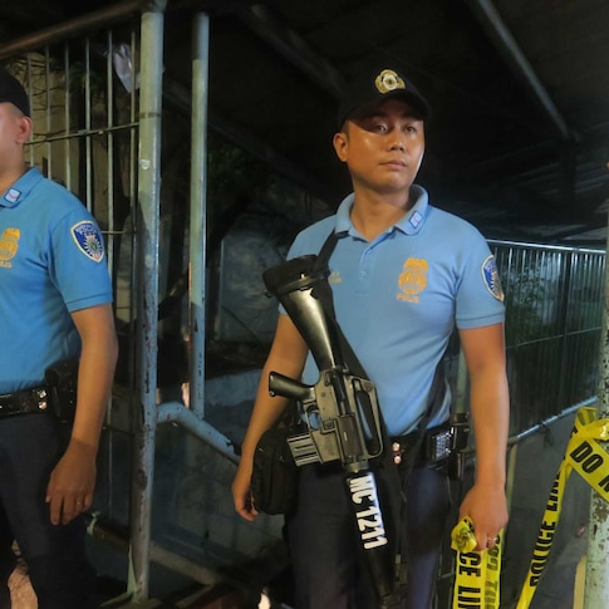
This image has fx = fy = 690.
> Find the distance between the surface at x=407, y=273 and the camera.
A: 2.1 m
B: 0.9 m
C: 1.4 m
C
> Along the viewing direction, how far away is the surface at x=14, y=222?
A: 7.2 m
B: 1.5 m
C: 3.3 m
B
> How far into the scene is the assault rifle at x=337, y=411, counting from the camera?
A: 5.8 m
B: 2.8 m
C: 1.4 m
C
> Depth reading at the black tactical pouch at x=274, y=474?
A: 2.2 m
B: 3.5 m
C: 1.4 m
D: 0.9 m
C
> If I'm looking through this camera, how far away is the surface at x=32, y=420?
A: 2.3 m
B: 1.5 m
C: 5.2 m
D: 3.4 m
B
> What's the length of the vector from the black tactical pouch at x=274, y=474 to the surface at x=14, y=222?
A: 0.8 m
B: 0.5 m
A
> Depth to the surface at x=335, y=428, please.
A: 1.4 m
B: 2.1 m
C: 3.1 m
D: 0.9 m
A
